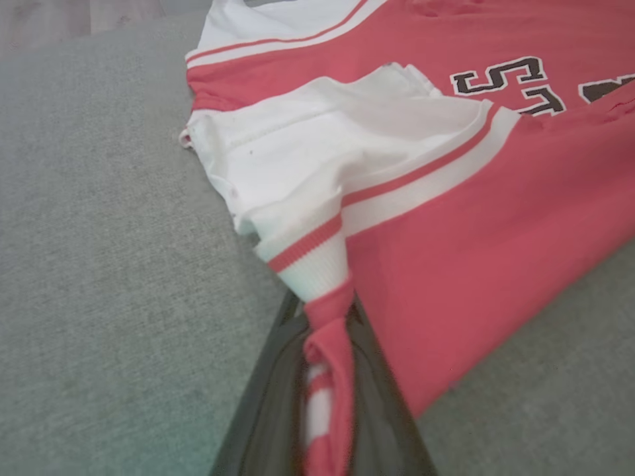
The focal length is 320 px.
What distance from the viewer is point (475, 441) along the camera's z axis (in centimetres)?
9.7

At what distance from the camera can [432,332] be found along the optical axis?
110 mm

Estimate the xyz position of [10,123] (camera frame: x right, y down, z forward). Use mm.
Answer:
(-182, -68, 187)

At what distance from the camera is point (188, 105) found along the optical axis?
185 mm

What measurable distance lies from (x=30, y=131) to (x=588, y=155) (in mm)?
291

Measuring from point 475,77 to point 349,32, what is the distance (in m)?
0.085

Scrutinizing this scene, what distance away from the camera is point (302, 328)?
0.077 meters

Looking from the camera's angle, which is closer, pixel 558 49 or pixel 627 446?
pixel 627 446

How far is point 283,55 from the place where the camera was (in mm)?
199

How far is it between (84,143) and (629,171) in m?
0.272

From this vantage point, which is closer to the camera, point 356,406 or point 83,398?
point 356,406

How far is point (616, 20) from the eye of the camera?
0.760ft

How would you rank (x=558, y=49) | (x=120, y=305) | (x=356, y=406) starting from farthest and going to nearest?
(x=558, y=49) → (x=120, y=305) → (x=356, y=406)

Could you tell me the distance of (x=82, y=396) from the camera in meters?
0.101

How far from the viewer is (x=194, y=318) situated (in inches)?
4.54

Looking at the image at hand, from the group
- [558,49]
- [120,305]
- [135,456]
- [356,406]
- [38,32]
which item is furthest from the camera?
[38,32]

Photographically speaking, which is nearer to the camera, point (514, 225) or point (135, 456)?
point (135, 456)

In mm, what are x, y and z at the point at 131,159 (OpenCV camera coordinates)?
(-91, -39, 160)

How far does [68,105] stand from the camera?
19.2 cm

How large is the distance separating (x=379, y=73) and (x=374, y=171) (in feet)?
0.267

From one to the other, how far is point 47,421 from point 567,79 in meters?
0.298

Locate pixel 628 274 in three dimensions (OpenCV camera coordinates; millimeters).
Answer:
(129, 15, 127)

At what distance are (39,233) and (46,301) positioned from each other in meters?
0.036
